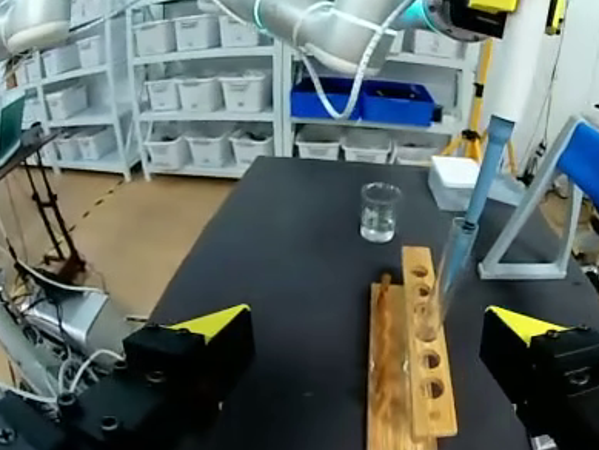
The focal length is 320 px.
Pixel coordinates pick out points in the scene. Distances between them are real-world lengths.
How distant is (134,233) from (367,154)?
1577 mm

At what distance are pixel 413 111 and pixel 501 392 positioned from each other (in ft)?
5.50

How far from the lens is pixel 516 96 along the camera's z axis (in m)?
0.15

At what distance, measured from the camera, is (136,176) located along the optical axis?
2.51 meters

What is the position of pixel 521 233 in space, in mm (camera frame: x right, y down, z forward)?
(421, 24, 520)

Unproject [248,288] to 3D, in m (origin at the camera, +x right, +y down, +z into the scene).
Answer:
(-0.075, 0.092, 0.462)

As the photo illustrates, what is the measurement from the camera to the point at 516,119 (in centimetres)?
15.6

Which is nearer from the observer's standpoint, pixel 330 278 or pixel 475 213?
pixel 475 213

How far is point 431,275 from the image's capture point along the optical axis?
34.5cm

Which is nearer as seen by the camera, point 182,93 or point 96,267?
point 96,267

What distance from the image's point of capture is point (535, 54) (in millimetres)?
131

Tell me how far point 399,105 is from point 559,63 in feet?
5.01

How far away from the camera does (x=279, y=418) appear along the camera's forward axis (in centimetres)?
30.2

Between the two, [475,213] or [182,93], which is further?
[182,93]

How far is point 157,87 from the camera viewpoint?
204.1 centimetres

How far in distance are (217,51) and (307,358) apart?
1939 mm

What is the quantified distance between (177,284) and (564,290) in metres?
0.61

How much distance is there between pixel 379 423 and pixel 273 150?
6.564 ft

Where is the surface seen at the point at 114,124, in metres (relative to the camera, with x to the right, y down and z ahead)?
(-1.507, -0.731, 2.191)

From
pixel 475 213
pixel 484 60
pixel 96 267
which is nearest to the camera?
pixel 475 213

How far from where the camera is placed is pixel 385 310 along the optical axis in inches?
15.63

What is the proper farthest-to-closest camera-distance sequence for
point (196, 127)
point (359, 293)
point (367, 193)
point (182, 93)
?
point (196, 127) → point (182, 93) → point (367, 193) → point (359, 293)

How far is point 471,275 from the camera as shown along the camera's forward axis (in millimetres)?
450
